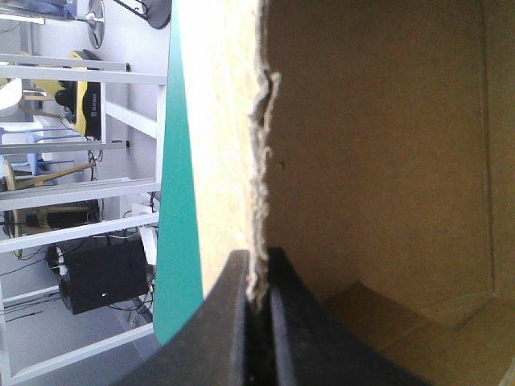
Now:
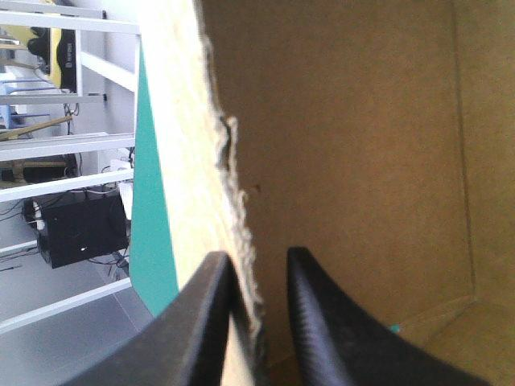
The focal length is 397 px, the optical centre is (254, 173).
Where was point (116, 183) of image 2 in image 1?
[137, 228]
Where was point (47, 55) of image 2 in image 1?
[74, 105]
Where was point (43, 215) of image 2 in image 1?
[65, 260]
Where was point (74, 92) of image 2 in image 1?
[98, 139]
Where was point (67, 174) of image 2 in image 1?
[90, 219]
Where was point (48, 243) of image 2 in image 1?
[69, 288]
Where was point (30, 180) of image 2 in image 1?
[53, 225]
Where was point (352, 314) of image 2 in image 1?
on the gripper
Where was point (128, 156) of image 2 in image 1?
[149, 200]
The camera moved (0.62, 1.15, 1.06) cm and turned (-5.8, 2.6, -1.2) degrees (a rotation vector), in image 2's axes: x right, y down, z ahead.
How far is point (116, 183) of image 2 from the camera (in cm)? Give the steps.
In image 1: (137, 228)
Lens distortion: small
Corrected for the turn = (137, 228) rotated by (5.8, -2.6, 1.2) degrees = (118, 185)
Parallax in x = 118 − 116 = 2 px, too small to triangulate
Estimated depth ≈ 286.3 cm
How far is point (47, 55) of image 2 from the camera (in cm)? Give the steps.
In image 1: (74, 105)
Lens distortion: small
Corrected for the turn = (74, 105) rotated by (5.8, -2.6, 1.2) degrees = (49, 57)
Parallax in x = 49 − 47 = 2 px, too small to triangulate
Estimated depth ≈ 346.8 cm
